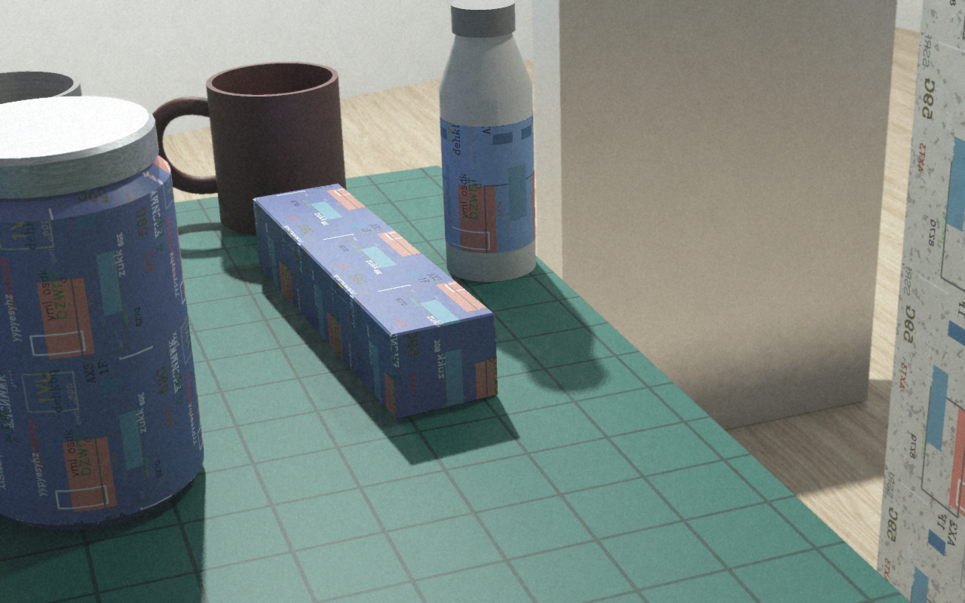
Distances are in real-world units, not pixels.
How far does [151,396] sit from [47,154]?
0.309 ft

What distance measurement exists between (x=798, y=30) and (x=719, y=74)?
0.120 meters

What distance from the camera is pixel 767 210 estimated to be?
2.062 meters

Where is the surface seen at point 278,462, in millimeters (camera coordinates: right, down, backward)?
(-78, 62, -587)

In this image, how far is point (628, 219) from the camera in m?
1.994

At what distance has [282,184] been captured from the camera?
0.802 m

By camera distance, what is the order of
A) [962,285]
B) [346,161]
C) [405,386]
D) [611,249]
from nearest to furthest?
[405,386], [962,285], [611,249], [346,161]

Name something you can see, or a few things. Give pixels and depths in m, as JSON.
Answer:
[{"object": "bottle", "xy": [487, 146], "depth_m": 0.718}, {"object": "mug", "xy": [263, 135], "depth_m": 0.791}]

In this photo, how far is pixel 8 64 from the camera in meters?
3.331

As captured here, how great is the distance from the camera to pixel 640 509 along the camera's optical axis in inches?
21.54

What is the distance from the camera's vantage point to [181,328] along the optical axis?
54.7 centimetres

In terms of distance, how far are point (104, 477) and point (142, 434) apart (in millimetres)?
20

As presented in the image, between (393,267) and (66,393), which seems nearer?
(66,393)

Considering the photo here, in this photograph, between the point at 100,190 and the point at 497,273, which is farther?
the point at 497,273

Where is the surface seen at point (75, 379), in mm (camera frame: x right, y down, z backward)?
(-137, 26, -517)

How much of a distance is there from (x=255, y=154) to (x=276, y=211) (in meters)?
0.070

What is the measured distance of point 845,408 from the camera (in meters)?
2.229

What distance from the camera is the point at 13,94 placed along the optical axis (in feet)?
2.543
